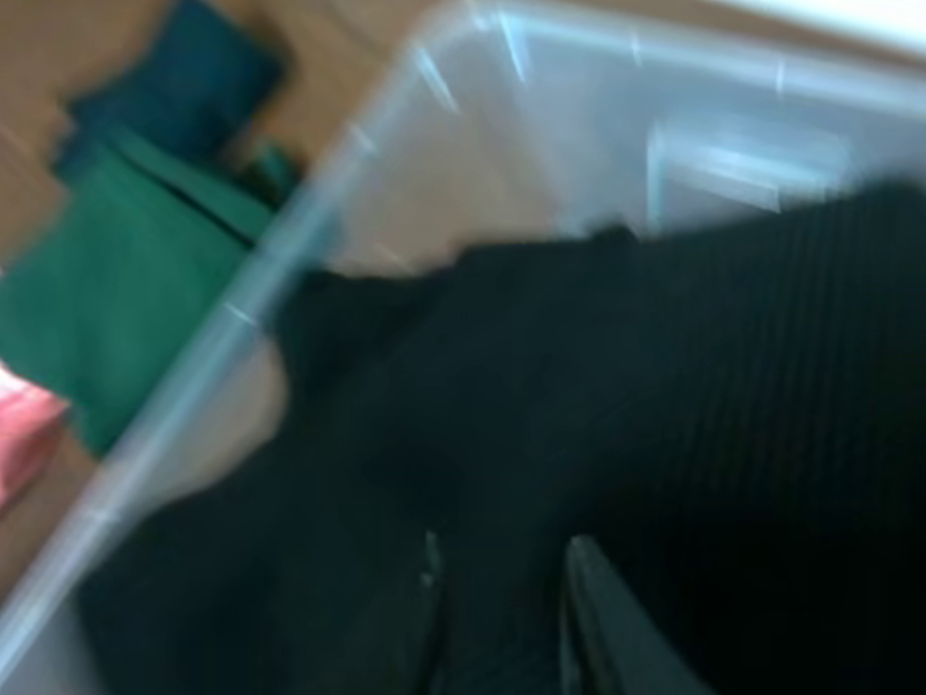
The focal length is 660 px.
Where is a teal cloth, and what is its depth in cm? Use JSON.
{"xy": [90, 316], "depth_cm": 36.3}
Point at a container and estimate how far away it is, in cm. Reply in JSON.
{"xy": [559, 118], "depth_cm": 27.0}
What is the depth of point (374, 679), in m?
0.058
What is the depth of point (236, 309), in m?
0.233
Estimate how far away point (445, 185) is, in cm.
28.2
